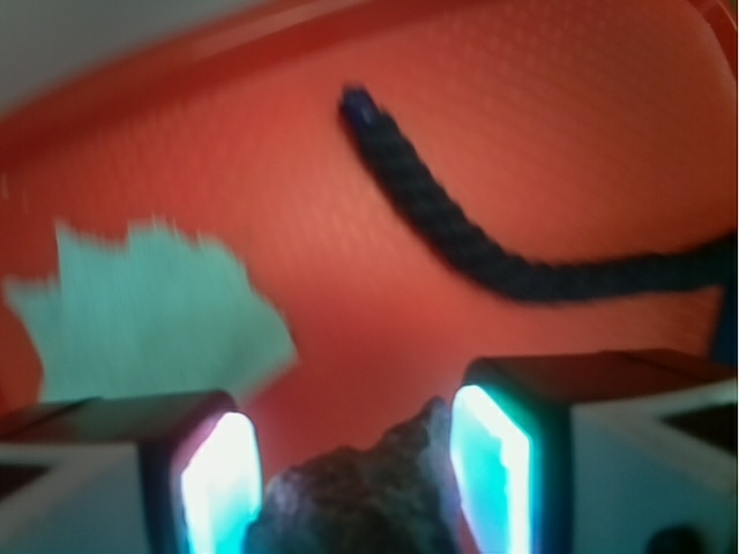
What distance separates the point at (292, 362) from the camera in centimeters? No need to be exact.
15

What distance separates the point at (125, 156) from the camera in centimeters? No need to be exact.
14

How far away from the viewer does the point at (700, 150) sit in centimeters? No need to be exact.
15

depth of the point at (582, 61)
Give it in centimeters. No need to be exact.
15

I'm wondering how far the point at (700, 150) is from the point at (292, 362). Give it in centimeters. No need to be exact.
20

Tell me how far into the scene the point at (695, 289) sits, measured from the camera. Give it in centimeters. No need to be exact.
15

